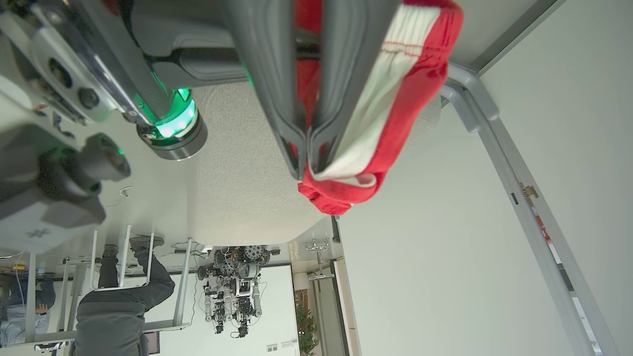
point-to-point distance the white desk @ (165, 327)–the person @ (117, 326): 0.53 m
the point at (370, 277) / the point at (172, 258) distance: 2.33 m
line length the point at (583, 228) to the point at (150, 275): 2.30 m
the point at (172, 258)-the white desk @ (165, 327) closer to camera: the white desk @ (165, 327)
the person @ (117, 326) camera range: 1.46 m
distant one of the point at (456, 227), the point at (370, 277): the point at (370, 277)
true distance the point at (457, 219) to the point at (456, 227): 0.03 m
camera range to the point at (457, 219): 0.83 m
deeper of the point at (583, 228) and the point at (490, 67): the point at (490, 67)
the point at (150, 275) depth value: 1.77 m
